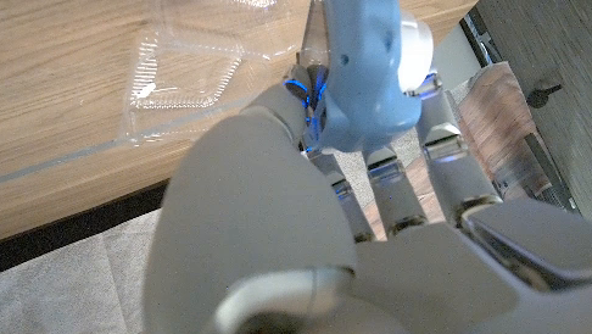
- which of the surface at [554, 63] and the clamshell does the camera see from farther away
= surface at [554, 63]
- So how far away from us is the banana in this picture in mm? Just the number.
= Not in this picture
